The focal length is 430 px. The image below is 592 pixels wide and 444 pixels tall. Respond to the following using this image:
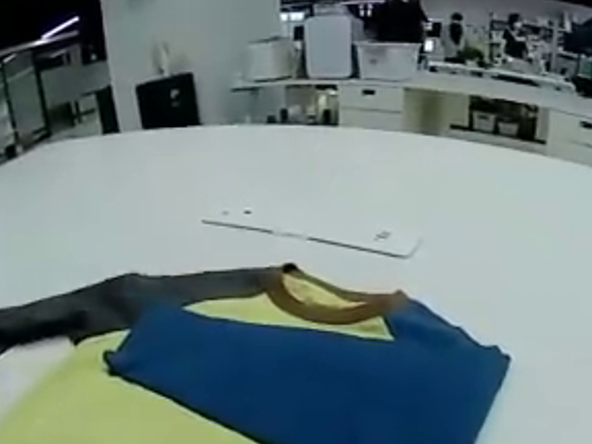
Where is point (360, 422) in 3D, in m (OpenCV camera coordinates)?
(0.041, 0.127, 0.253)

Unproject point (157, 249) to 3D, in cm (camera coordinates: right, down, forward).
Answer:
(-17.8, 3.0, 53.9)

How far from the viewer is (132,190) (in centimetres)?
80.8

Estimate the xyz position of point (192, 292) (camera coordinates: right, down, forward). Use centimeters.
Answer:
(-10.4, 6.8, 42.2)

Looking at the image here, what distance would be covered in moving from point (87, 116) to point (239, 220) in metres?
5.626

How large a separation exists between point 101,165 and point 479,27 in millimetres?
5745

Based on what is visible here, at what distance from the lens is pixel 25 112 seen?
4868 millimetres

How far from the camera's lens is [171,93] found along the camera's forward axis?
2.534 metres

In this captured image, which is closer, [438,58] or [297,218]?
[297,218]

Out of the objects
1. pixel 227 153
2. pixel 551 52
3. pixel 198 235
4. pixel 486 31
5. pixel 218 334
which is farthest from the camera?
pixel 486 31

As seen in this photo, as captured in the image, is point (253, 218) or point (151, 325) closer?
point (151, 325)

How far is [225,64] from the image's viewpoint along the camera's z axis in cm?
276.2

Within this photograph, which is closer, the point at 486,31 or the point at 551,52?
the point at 551,52

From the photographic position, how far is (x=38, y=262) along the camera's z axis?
0.565 meters

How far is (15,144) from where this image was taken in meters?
4.908

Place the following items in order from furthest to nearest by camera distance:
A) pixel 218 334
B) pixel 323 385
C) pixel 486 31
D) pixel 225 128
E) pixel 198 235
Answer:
pixel 486 31 > pixel 225 128 > pixel 198 235 > pixel 218 334 > pixel 323 385

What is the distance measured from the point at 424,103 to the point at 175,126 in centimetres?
148.0

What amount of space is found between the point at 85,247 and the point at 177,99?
2160mm

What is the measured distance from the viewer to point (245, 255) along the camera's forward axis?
0.499m

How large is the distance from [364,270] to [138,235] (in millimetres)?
332

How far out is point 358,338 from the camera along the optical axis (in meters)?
0.333

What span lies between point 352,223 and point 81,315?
34.2cm

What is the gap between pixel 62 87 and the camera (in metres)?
5.067
